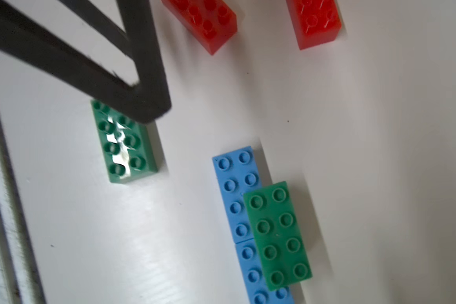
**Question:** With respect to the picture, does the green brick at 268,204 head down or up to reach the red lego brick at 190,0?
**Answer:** up

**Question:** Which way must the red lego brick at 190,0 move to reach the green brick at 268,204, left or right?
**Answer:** right

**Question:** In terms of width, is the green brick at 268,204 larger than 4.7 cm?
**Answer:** no

